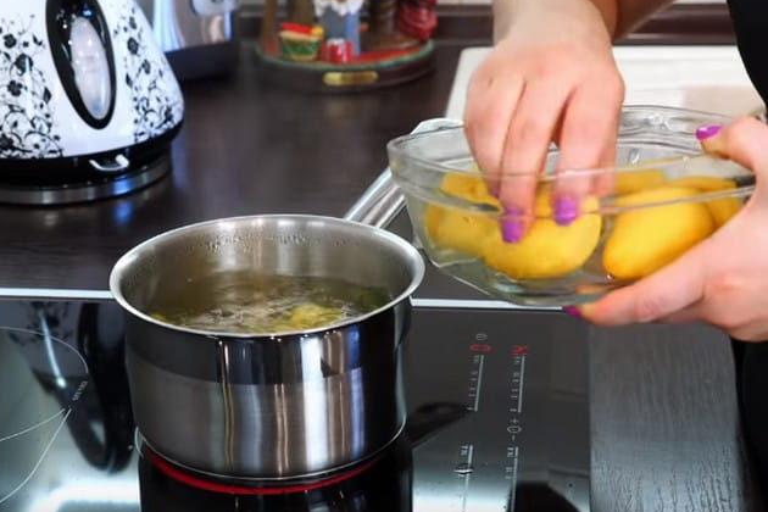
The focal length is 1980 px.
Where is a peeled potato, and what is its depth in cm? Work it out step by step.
Pixel: (547, 244)
Endpoints: (489, 266), (601, 222)
Span in pixels = √((601 − 489)² + (266 − 222)²) = 120 px
Real span ≈ 6.4 cm
Distance = focal length × real span ÷ span in pixels = 1980 × 6.4 ÷ 120 = 105.6 cm
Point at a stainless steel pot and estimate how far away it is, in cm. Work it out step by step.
Pixel: (272, 372)
Endpoints: (128, 369), (406, 333)
Span in pixels = √((406 − 128)² + (369 − 333)²) = 280 px
Real span ≈ 16.0 cm
Distance = focal length × real span ÷ span in pixels = 1980 × 16.0 ÷ 280 = 113.1 cm
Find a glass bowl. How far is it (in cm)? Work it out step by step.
Pixel: (607, 216)
Endpoints: (413, 223), (750, 194)
Span in pixels = √((750 − 413)² + (223 − 194)²) = 338 px
Real span ≈ 18.2 cm
Distance = focal length × real span ÷ span in pixels = 1980 × 18.2 ÷ 338 = 106.6 cm
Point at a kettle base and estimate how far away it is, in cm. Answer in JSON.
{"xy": [61, 190], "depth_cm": 158.7}
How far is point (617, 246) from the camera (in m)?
1.058
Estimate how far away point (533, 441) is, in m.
1.201
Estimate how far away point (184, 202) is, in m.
1.589
